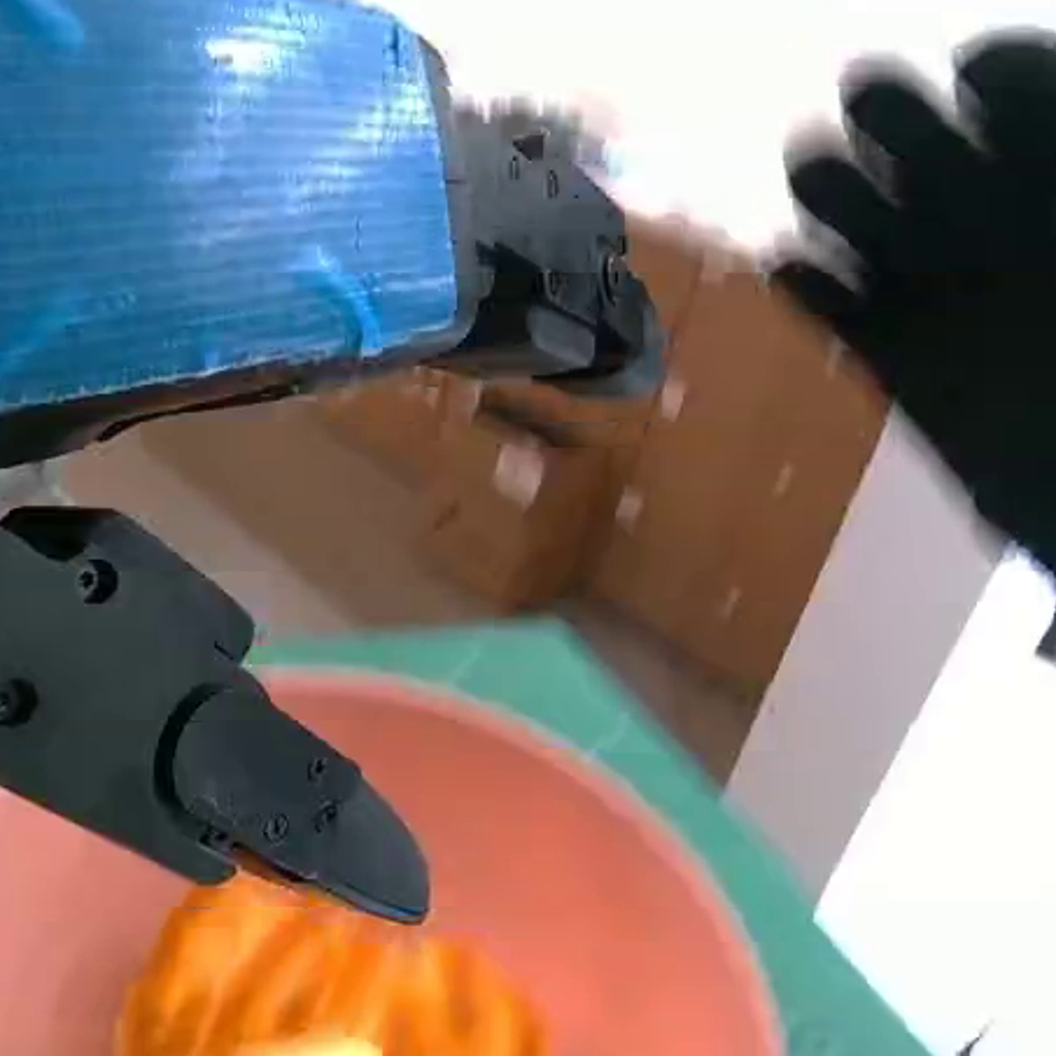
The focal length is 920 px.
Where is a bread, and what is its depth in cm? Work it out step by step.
Pixel: (306, 989)
Opposite edges: (143, 967), (497, 967)
Size in pixels = 497 - 143 = 354 px
Actual size: about 9.1 cm
Depth = focal length * actual size / size in pixels = 920 * 9.1 / 354 = 23.6 cm
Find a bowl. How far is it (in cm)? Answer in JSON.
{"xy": [644, 873], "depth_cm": 25.8}
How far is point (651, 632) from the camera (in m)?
1.817
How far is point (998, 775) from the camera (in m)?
0.840
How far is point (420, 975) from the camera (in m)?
0.232
